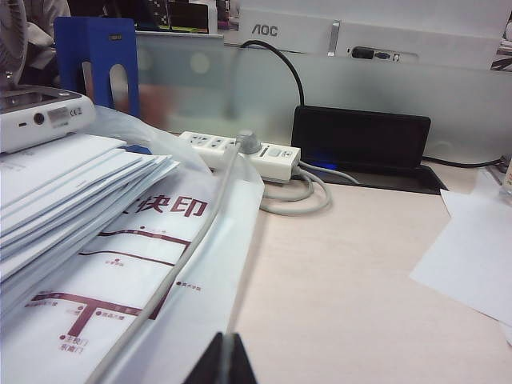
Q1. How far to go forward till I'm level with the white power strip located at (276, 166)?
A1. about 40.4 centimetres

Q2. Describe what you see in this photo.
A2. A cluttered desk has a stack of papers and a white plastic bag with red printing on the left, with a white power strip and its cable behind them. A black device stands near a low frosted partition at the back, and loose white paper lies on the right. Dark gripper tips show at the bottom edge, and a box marked AOC is visible beyond the partition.

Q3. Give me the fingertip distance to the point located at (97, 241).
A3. about 28.6 centimetres

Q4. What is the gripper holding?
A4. Nothing that can be seen.

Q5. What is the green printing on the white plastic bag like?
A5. The printing on the bag is red, not green, and includes Chinese characters and thick lines.

